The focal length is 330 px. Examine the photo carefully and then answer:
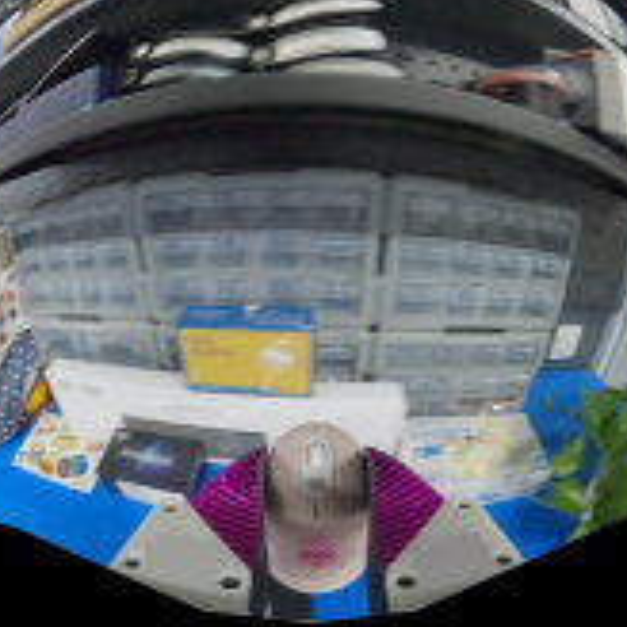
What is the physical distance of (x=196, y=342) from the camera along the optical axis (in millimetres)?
355

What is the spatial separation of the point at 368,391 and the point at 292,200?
243 mm

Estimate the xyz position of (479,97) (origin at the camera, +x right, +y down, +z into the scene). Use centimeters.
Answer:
(11.1, -14.4, 16.6)

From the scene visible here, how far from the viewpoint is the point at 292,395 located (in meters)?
0.382

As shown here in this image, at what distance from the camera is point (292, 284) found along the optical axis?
1.295ft

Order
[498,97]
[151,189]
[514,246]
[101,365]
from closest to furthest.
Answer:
[498,97], [151,189], [514,246], [101,365]

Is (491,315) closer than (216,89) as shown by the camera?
No

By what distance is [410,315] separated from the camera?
40.8cm

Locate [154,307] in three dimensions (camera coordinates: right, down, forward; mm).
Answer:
(-211, -9, 411)

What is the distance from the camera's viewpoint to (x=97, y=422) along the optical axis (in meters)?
0.430

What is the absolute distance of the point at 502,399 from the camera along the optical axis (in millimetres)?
476

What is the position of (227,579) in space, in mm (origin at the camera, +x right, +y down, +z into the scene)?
(-22, 67, 62)

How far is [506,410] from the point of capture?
0.477 m

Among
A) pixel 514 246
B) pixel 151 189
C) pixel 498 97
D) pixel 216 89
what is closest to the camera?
pixel 216 89

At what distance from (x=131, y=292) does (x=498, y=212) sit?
1.564 feet

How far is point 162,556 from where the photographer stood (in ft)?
0.213

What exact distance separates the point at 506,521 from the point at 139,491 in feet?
1.654

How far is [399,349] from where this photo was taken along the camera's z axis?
43.1 cm

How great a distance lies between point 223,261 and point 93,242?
0.633 ft

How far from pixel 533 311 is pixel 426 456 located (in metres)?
0.252

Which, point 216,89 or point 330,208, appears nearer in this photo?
point 216,89

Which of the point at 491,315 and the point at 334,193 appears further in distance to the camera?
the point at 491,315

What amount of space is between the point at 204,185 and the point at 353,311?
0.229 m
